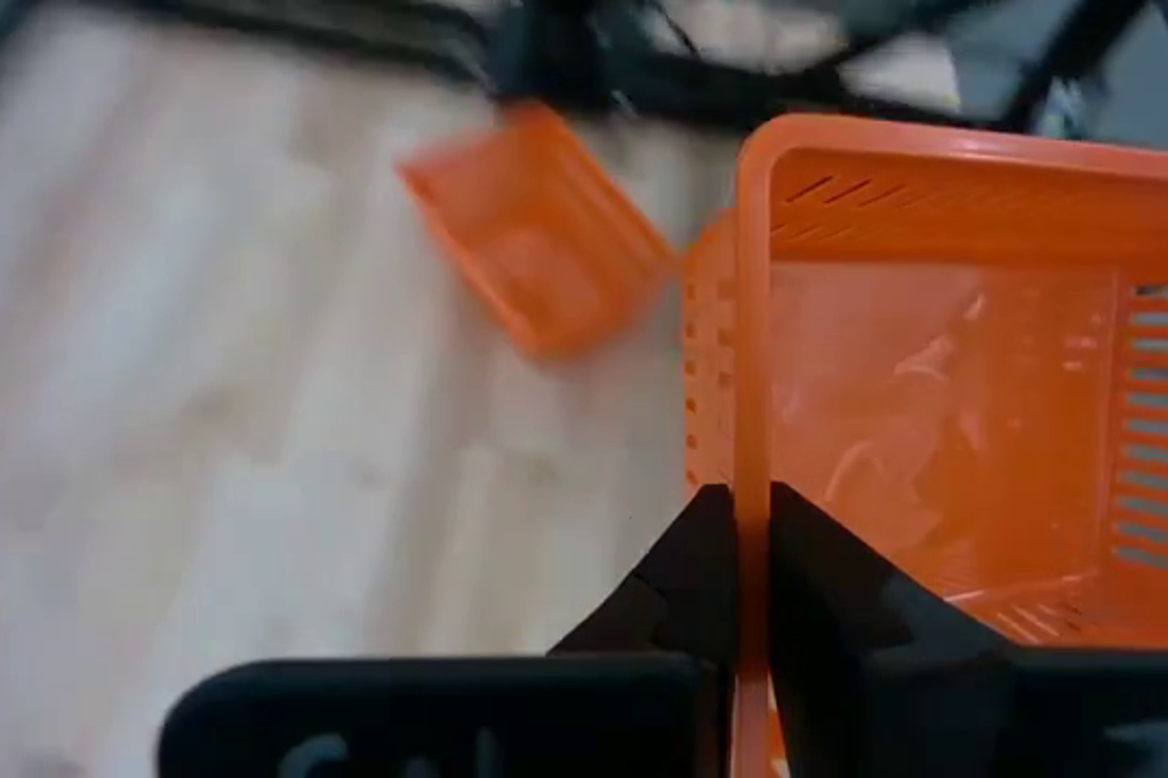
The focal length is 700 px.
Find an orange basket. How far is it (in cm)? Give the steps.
Position in the image: (559, 251)
Endpoints: (469, 141), (617, 327)
Span in pixels = sqrt((617 - 469)^2 + (327 - 141)^2) = 238 px
Actual span: about 15.7 cm
Depth = focal length * actual span / span in pixels = 700 * 15.7 / 238 = 46.2 cm
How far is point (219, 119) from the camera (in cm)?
49.3
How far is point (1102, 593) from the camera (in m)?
0.194
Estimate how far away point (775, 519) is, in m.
0.091
